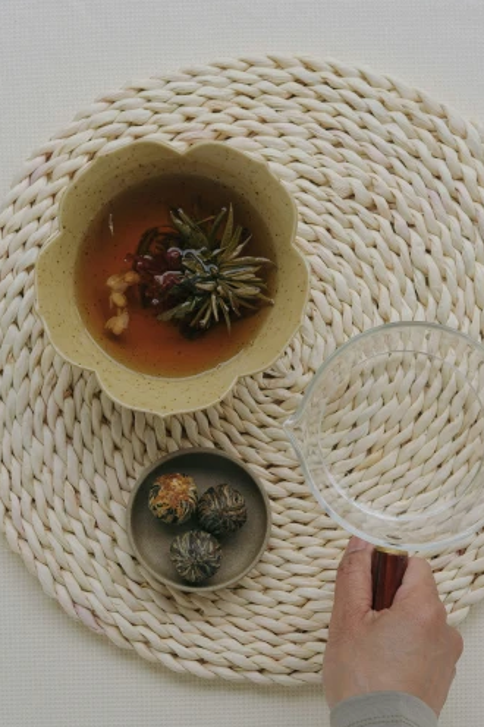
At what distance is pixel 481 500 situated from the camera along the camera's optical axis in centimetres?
60

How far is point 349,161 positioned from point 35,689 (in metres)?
0.41

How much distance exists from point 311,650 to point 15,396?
0.83 feet

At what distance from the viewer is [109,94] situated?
64 centimetres

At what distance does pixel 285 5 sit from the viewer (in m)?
0.68

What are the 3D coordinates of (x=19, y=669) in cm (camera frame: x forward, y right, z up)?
(63, -15, -20)

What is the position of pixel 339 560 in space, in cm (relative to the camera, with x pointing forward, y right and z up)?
(61, 6, -13)

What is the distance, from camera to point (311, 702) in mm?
616

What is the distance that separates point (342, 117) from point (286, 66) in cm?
5

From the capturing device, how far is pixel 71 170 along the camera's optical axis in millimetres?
632

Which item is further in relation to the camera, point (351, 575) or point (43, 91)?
point (43, 91)

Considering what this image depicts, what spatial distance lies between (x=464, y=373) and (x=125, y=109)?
278 mm

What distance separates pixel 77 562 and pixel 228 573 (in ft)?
0.33

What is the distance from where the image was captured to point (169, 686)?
2.03ft

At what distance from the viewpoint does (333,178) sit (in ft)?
2.05

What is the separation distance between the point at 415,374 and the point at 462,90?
0.68 ft

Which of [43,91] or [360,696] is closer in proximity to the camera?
[360,696]

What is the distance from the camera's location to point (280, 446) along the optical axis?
62cm

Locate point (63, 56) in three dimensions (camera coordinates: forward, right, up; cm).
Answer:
(68, -12, 21)

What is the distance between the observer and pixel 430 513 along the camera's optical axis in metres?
0.60
